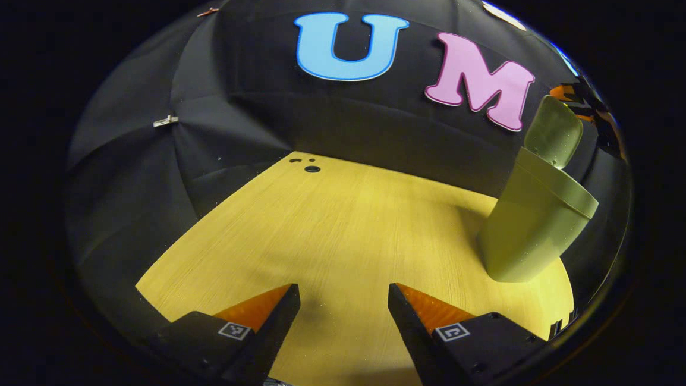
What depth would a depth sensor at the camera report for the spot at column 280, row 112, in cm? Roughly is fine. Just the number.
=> 59
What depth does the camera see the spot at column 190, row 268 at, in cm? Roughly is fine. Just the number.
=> 23
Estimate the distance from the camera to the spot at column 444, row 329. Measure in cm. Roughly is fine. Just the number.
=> 6
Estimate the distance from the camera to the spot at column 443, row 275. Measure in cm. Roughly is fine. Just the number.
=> 30
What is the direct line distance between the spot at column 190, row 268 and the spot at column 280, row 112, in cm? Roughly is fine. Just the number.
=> 60
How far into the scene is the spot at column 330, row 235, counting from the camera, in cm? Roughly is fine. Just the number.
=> 37
